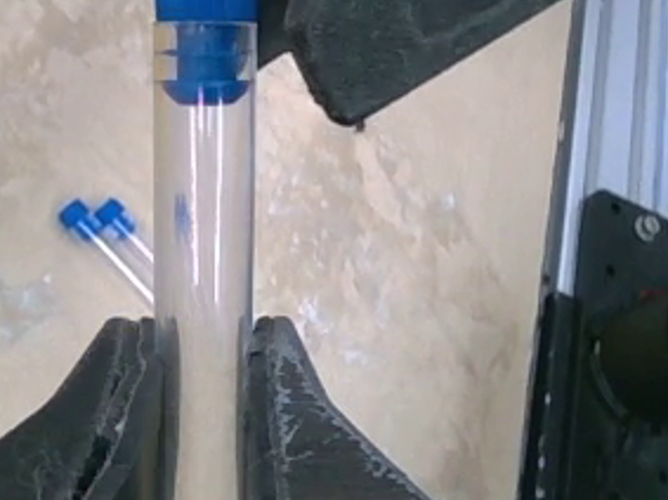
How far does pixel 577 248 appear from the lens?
0.565m

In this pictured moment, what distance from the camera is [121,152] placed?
465 mm

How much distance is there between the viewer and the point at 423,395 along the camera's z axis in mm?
495

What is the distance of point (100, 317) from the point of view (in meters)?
0.434

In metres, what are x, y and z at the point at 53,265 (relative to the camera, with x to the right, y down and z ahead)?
(-0.122, 0.006, 0.431)

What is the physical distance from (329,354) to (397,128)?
13.6cm

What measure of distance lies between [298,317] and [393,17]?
37.9 centimetres

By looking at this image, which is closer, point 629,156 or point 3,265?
point 3,265

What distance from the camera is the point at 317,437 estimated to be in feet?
0.322

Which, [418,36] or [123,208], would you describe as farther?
[123,208]

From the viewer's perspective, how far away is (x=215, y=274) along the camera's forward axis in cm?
12.5

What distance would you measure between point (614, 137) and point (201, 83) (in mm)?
527

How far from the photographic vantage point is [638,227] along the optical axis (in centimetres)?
57.9

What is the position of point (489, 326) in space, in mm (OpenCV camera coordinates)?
(78, 38, 527)

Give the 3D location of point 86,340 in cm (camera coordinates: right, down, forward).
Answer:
(-10.6, 3.8, 42.8)

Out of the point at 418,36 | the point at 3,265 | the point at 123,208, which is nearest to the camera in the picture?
the point at 418,36

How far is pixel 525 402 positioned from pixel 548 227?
0.343 feet

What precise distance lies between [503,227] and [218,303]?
17.39 inches

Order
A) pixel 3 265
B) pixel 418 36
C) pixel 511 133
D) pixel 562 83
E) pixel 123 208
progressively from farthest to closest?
pixel 562 83 → pixel 511 133 → pixel 123 208 → pixel 3 265 → pixel 418 36

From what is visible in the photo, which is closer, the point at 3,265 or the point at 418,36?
the point at 418,36

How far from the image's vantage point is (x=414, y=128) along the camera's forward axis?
0.551 metres

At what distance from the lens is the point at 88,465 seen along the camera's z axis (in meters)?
0.090

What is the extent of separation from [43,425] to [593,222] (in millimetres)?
500
